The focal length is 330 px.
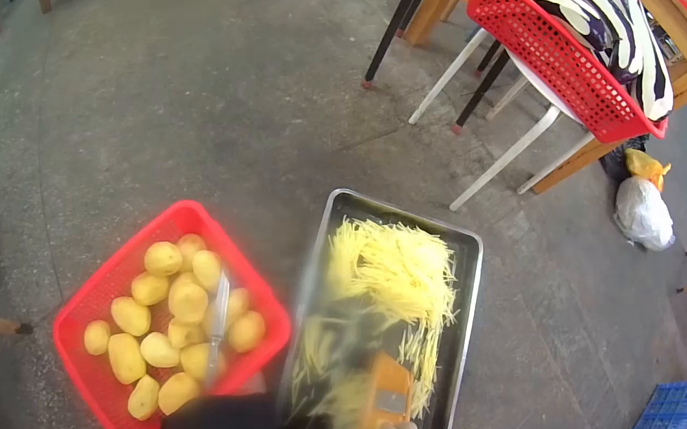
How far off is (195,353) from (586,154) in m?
1.02

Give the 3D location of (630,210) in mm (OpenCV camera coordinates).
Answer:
(1040, -51, 888)

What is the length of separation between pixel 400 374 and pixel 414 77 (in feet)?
2.66

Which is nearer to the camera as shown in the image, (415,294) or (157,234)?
(157,234)

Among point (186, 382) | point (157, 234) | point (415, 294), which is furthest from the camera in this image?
point (415, 294)

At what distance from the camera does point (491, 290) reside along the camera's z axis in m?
0.76

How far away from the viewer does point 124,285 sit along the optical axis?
50.9cm

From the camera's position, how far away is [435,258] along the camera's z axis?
71.1 centimetres

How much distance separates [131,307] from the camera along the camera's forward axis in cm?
49.2

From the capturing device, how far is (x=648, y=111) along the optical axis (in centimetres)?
31.2

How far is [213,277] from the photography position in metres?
0.54

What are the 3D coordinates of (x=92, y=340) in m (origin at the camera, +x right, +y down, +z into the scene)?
(-0.431, 0.186, 0.410)

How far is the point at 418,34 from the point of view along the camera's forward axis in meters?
0.97

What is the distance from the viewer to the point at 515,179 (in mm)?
877

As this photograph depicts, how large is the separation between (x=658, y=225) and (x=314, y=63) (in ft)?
4.39

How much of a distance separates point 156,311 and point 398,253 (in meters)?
0.50

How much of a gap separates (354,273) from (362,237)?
3.09 inches

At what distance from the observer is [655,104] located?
11.83 inches

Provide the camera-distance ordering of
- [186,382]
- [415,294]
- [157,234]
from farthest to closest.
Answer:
[415,294] > [157,234] > [186,382]

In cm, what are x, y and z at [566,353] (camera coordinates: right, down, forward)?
(63.4, 39.0, 73.6)

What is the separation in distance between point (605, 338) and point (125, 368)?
1.28 meters

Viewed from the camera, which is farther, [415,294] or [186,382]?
[415,294]
